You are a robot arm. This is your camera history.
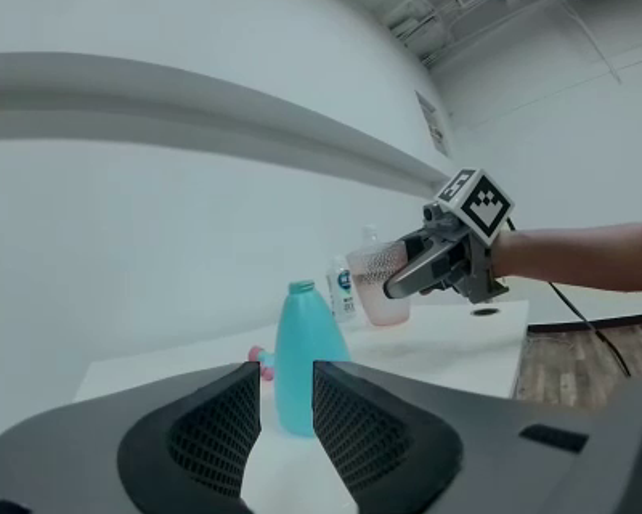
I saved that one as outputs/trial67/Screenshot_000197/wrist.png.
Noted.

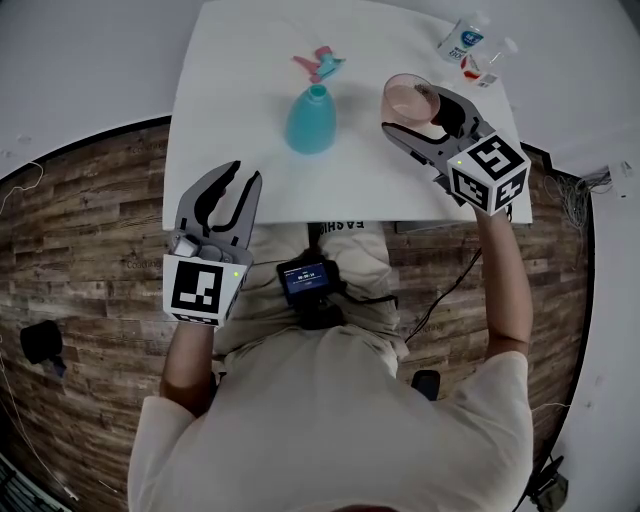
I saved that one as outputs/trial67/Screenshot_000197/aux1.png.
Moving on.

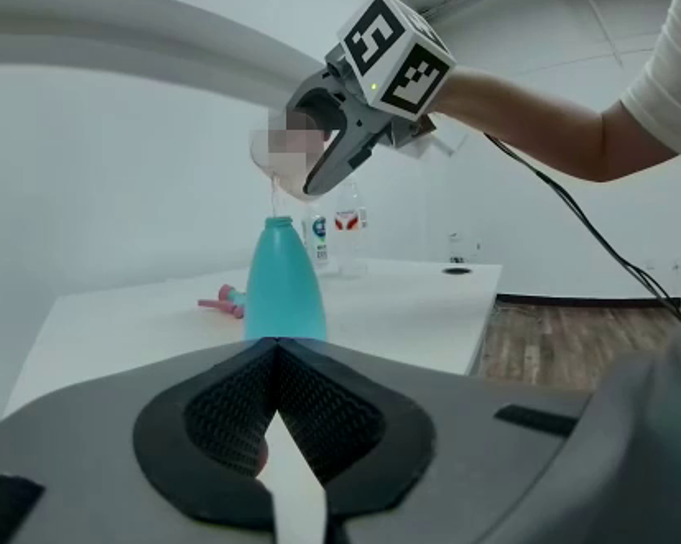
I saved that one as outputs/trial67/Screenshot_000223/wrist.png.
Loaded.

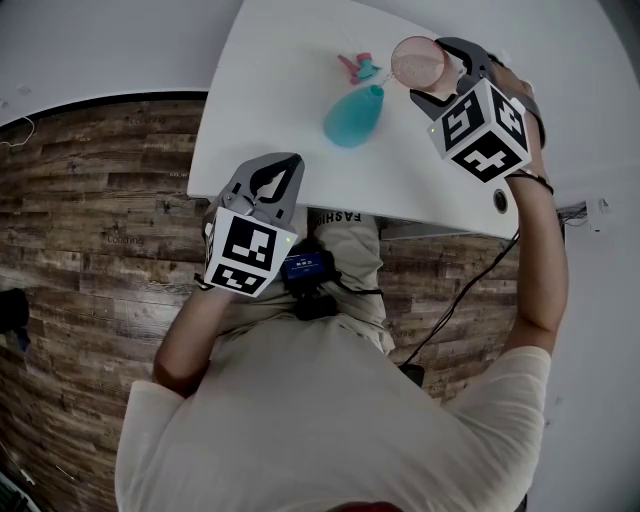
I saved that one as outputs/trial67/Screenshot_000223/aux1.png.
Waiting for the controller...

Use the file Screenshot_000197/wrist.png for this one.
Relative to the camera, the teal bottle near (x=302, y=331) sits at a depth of 21.0 cm.
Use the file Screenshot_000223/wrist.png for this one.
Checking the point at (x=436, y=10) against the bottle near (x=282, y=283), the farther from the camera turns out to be the point at (x=436, y=10).
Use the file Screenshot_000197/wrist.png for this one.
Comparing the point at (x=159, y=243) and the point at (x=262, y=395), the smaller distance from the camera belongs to the point at (x=262, y=395).
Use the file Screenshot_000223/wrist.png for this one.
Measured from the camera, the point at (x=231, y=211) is 67.2 cm away.
